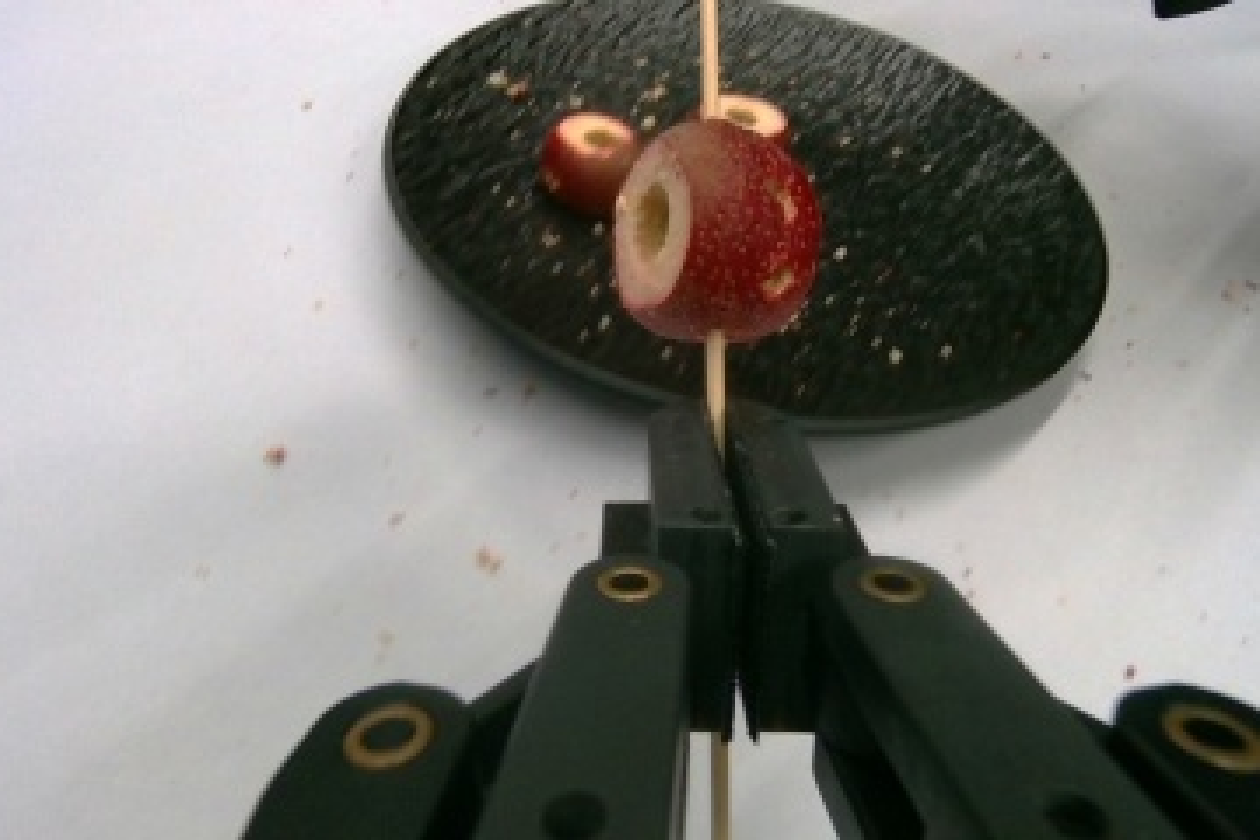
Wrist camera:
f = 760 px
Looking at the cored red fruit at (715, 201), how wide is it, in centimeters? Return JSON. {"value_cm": 2.5}
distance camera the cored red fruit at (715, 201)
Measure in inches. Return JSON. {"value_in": 3.2}
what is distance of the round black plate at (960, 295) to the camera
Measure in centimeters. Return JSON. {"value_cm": 21.0}
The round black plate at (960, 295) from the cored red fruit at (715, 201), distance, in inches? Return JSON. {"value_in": 6.0}
